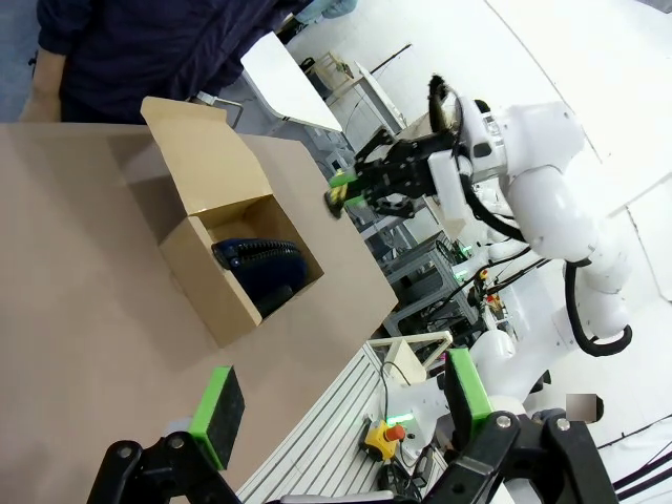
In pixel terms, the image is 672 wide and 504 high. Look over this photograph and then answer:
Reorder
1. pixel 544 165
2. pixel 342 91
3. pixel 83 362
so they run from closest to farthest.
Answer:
pixel 83 362, pixel 544 165, pixel 342 91

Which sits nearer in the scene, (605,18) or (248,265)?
(248,265)

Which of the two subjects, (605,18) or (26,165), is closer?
(26,165)

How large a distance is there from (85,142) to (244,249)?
31.4 cm

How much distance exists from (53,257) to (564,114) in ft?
2.185

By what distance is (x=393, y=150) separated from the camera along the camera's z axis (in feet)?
1.545

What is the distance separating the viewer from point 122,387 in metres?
0.381

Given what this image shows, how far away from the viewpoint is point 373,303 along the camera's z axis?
3.318ft

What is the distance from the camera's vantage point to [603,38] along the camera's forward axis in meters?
2.887

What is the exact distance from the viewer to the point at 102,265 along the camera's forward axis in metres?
0.436

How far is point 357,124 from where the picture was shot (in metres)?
4.269

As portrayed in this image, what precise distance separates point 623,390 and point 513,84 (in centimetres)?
325.6

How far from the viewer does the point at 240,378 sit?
0.538m

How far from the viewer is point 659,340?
8.906 feet

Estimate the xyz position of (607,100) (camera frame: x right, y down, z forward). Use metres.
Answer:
(2.904, -1.686, 3.096)

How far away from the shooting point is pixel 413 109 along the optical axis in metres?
4.039

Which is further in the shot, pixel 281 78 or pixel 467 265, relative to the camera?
pixel 467 265

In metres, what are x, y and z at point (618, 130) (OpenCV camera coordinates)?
(3.035, -1.364, 3.129)

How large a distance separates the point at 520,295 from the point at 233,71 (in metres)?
2.516

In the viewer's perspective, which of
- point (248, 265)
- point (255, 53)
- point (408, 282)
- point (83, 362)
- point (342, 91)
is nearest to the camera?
point (83, 362)

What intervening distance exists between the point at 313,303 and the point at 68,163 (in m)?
0.537

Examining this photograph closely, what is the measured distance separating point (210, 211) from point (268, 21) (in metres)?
0.454

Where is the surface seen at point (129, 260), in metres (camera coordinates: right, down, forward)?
(-0.287, 0.004, 0.476)
